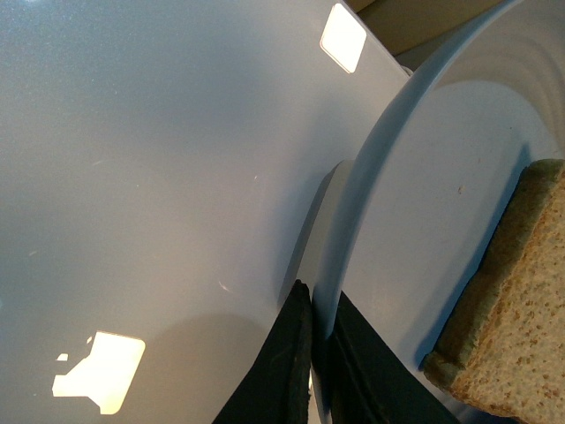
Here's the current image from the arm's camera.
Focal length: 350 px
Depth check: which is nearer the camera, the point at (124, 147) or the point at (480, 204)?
point at (480, 204)
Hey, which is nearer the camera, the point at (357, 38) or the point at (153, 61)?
point at (153, 61)
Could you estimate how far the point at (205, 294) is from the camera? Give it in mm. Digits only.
397
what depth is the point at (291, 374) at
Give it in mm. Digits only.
66
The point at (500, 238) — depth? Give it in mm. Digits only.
148
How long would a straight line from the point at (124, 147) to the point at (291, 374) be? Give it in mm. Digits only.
333
